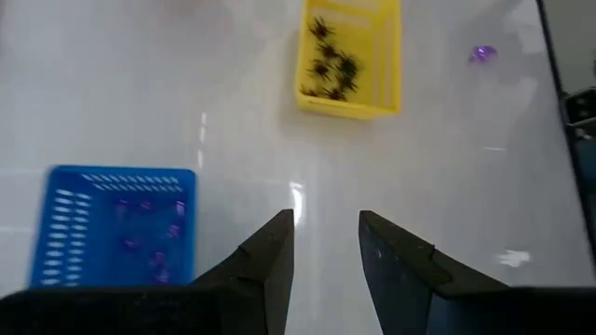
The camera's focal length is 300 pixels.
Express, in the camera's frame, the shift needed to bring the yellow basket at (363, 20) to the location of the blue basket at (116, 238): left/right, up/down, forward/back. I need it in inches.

10.0 left, then 10.0 down, then 3.6 back

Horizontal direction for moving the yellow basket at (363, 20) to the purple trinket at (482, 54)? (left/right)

right

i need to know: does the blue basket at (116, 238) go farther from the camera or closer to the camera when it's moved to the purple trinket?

farther

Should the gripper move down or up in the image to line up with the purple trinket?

up

